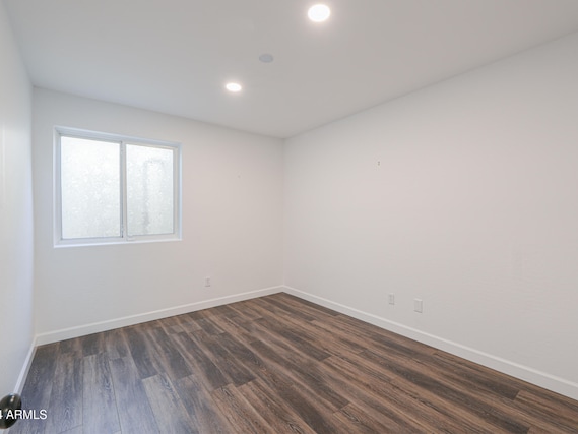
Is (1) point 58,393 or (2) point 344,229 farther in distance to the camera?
(2) point 344,229

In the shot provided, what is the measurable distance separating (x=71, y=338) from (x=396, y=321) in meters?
3.43

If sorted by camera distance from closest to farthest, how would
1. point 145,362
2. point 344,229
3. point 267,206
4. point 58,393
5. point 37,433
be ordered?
point 37,433, point 58,393, point 145,362, point 344,229, point 267,206

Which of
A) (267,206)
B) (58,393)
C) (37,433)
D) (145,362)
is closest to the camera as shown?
(37,433)

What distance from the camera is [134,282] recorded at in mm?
3370

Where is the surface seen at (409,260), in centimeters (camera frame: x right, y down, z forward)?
(127, 46, 287)

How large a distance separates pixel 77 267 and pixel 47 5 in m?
2.36

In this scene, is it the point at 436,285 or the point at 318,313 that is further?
the point at 318,313

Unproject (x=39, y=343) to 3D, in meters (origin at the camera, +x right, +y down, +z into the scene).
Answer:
(-2.45, 1.24, 2.84)

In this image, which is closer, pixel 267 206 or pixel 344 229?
pixel 344 229

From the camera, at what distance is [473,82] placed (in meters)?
2.38

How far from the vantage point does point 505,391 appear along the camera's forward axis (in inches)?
77.5

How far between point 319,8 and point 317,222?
106 inches

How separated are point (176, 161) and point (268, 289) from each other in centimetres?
236

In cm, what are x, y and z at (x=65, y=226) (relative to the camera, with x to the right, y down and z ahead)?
(-240, 10, 311)

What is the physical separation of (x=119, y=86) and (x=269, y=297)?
328 cm

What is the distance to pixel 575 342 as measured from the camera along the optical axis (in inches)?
73.9

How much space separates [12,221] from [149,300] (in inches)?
71.3

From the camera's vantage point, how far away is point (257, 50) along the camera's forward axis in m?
2.18

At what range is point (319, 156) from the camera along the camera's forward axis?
400 centimetres

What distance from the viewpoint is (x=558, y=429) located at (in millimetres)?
1616

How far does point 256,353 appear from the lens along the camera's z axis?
104 inches

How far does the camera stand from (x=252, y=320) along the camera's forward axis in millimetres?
3425
